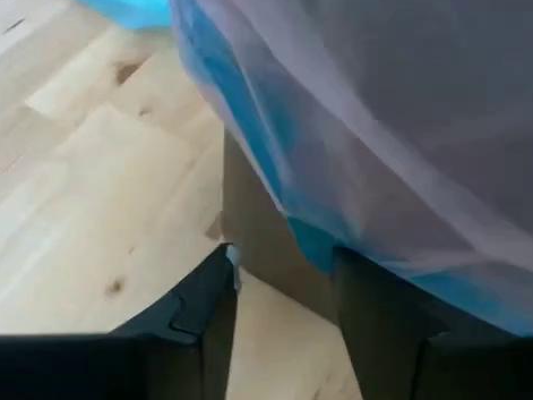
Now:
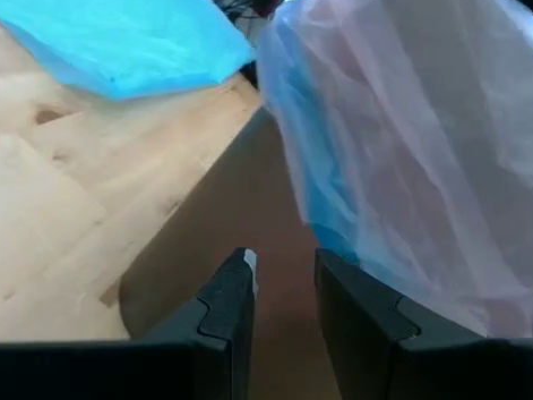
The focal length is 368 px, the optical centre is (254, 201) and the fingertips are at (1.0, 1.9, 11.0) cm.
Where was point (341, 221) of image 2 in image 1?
[314, 210]
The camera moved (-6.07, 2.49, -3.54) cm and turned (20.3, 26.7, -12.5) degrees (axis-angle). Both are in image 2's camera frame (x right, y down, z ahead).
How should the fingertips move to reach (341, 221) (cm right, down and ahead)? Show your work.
Same point in image 1: (314, 210)
Lens distortion: small
Corrected for the turn = (314, 210) rotated by (-20.3, -26.7, 12.5) degrees = (116, 346)
Shift in x = 116 - 341 = -225 px
Pixels from centre = 116 - 254 = -138 px
Depth = (focal length × move right - pixels from centre × move ahead) / shift = (368 × (-6.07) - (-138) × (-3.54)) / (-225) = (-2233.76 - 488.52) / (-225) = -2722.28 / (-225) = 12.1 cm
Right of the camera = (x - centre x) × depth / focal length = (341 - 254) × 12.1 / 368 = 2.9 cm
Down from the camera = (y - centre y) × depth / focal length = (221 - 201) × 12.1 / 368 = 0.7 cm
Offset = (right, down, depth) - fingertips = (2.9, 0.7, 12.1) - (1.0, 1.9, 11.0) = (1.9, -1.2, 1.1) cm
Between the fingers? no
